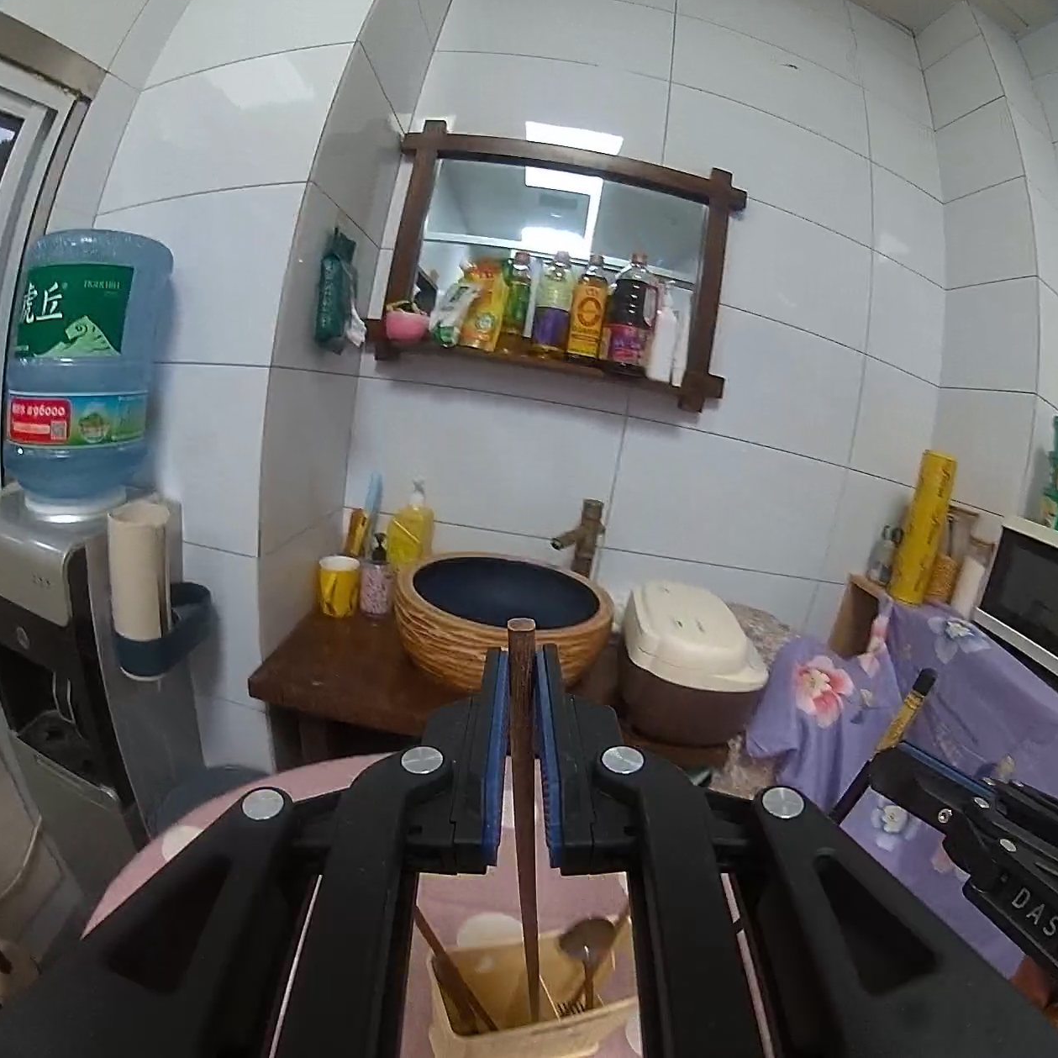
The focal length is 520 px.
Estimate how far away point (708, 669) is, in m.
0.672
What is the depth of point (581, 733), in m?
0.089
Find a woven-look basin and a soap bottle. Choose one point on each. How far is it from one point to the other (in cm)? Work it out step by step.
Woven-look basin: pixel (481, 593), depth: about 101.7 cm
Soap bottle: pixel (555, 281), depth: about 94.1 cm
Offset in the image plane: about 63.6 cm
Depth offset = 101.7 - 94.1 = 7.6 cm
Distance = sqrt(offset in the image plane^2 + depth offset^2) = sqrt(63.6^2 + 7.6^2) = 64.1 cm
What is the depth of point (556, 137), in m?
0.918
